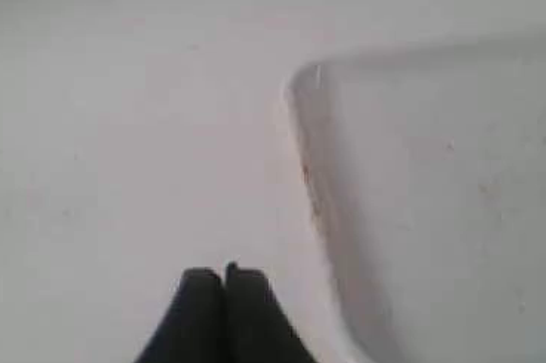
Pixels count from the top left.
The left/right displacement of the tray at pixel (499, 182) relative to the tool tip is 12.2 cm to the right.
